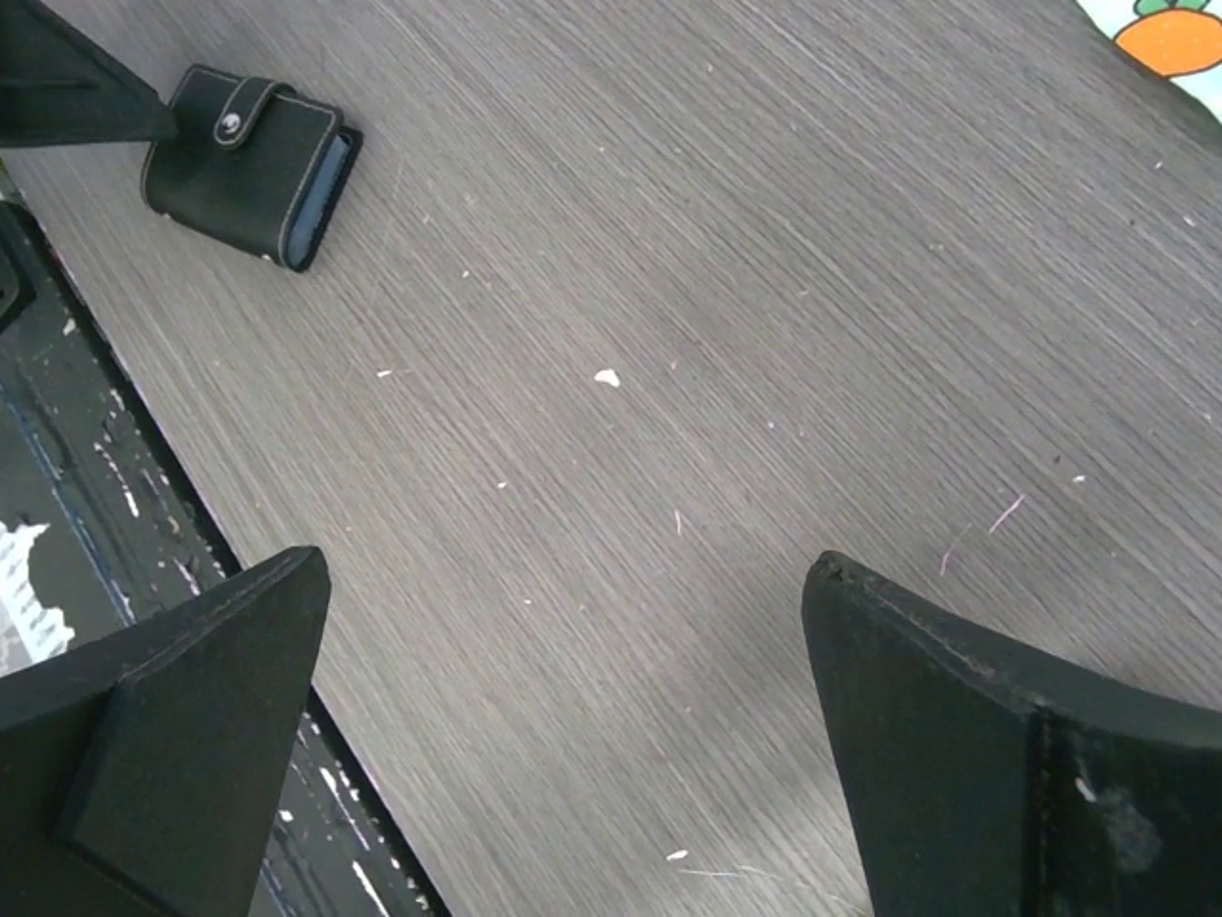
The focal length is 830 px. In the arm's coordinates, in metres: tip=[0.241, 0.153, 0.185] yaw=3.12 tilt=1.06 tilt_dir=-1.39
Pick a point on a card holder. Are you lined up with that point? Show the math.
Card holder: at (243, 180)
Where the gripper would land if it went straight down: (716, 582)
Offset right in the picture ≈ -0.211 m
Offset up in the picture ≈ 0.186 m
Picture right, in the arm's axes = (cos(yaw), sin(yaw)) = (cos(3.12), sin(3.12)) = (-1.000, 0.022)
Picture up, in the arm's axes = (-sin(yaw), cos(yaw)) = (-0.022, -1.000)
Move = offset right × picture right + offset up × picture up = -0.211 × (-1.000, 0.022) + 0.186 × (-0.022, -1.000) = (0.207, -0.191) m
Target = tip + move = (0.241, 0.153) + (0.207, -0.191) = (0.448, -0.038) m
Distance to move = √(0.207² + (-0.191)²) = 0.282 m
Lined up (within 0.02 m)? 0.282 ≥ 0.02, so no
